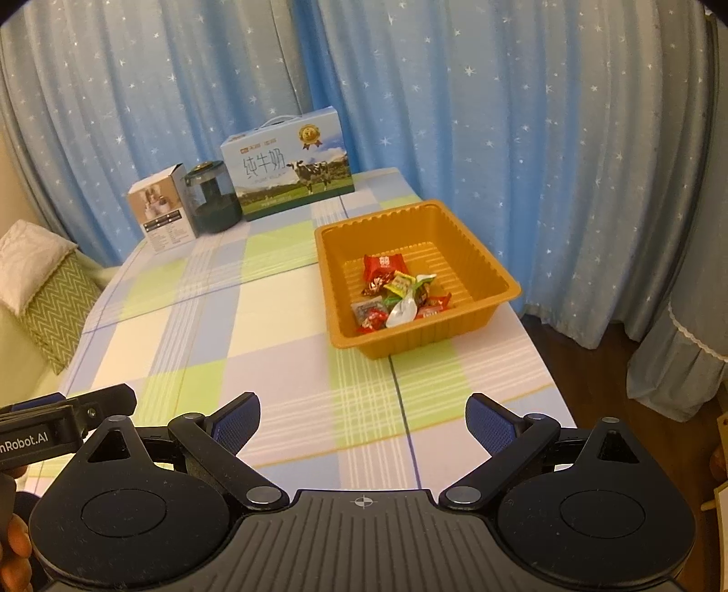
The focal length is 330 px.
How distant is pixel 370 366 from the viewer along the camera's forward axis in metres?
0.39

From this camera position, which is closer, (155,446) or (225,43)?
(155,446)

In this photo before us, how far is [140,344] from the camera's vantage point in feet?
1.66

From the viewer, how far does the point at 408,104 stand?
774 millimetres

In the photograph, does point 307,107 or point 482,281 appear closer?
point 482,281

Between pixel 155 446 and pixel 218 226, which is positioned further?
pixel 218 226

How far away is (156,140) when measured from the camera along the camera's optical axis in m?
0.90

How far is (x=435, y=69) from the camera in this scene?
2.279ft

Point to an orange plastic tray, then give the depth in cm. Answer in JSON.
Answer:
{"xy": [469, 245], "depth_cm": 43.3}

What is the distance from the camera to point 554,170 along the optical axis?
866 mm

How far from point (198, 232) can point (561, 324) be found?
1.32 meters

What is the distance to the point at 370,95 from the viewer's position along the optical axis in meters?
0.77

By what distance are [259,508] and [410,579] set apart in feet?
0.10

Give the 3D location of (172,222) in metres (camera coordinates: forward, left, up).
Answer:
(0.721, 0.465, 0.227)

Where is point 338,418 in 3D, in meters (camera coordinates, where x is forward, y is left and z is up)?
(0.351, 0.025, -0.109)

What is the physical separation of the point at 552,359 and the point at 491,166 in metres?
0.78

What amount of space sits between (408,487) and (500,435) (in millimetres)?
220

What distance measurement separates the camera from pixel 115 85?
73.2 centimetres
